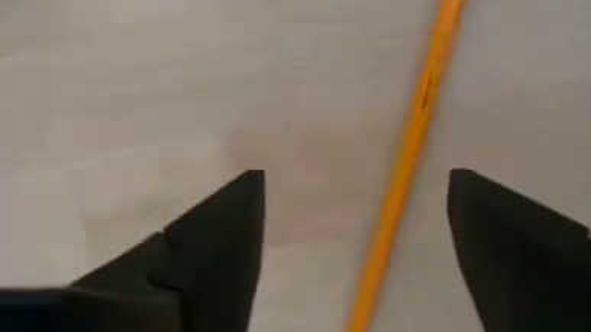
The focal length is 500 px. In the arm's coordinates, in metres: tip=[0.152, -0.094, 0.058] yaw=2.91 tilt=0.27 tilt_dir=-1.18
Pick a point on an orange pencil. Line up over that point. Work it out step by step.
Orange pencil: at (423, 103)
Going straight down, the gripper lands at: (369, 129)
Error right in the picture ≈ 0.019 m
Error up in the picture ≈ 0.010 m
Picture right, in the arm's axes = (cos(yaw), sin(yaw)) = (cos(2.91), sin(2.91)) = (-0.973, 0.230)
Picture up, in the arm's axes = (-sin(yaw), cos(yaw)) = (-0.230, -0.973)
Move = error right × picture right + error up × picture up = 0.019 × (-0.973, 0.230) + 0.010 × (-0.230, -0.973) = (-0.021, -0.005) m
Target = tip + move = (0.152, -0.094) + (-0.021, -0.005) = (0.131, -0.099) m
Distance to move = √((-0.021)² + (-0.005)²) = 0.022 m
Lined up before moving (within 0.02 m)? 0.022 ≥ 0.02, so no
